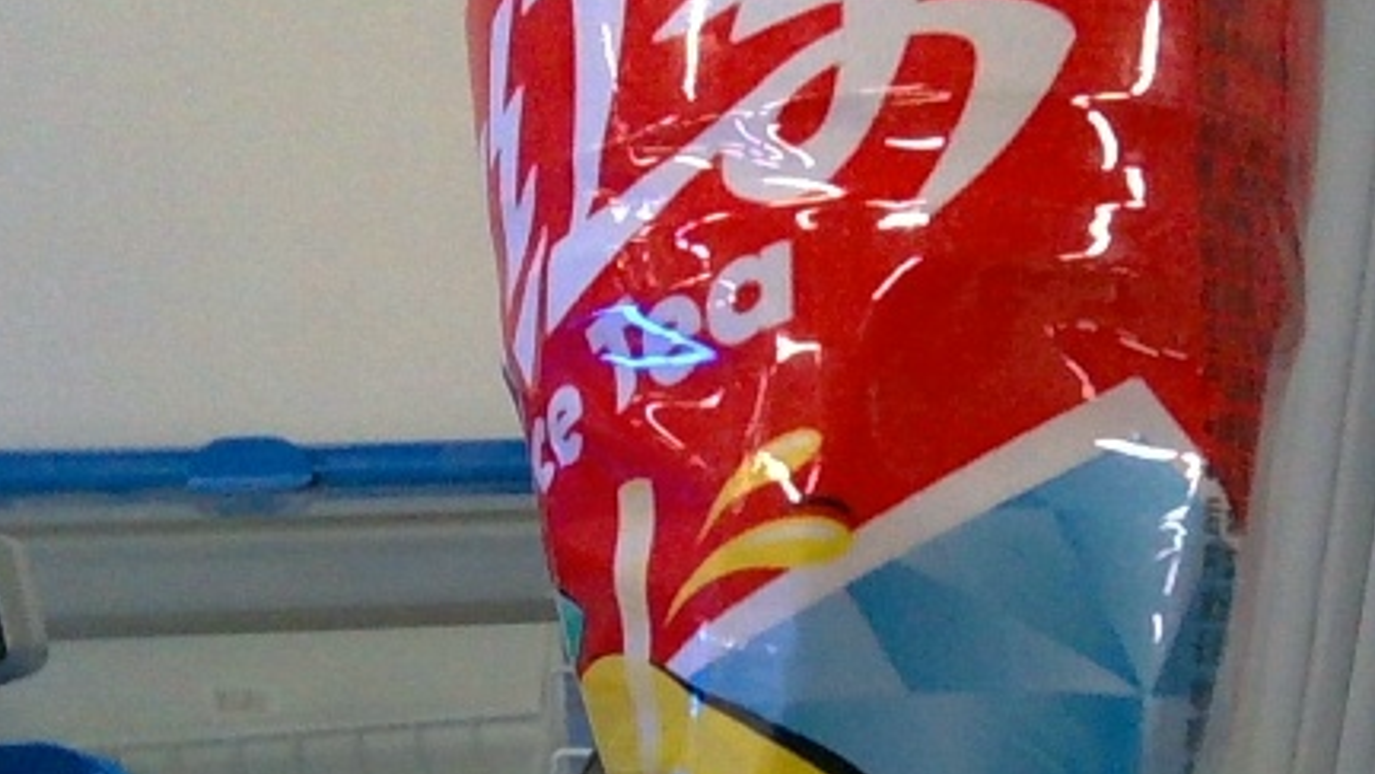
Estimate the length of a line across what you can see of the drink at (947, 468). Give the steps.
Physical size ≈ 4.2 cm
Endpoints: (533, 468), (1255, 468)
Apparent size = 1255 - 533 = 722 px
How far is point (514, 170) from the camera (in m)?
0.08
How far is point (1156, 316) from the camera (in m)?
0.07
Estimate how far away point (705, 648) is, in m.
0.07
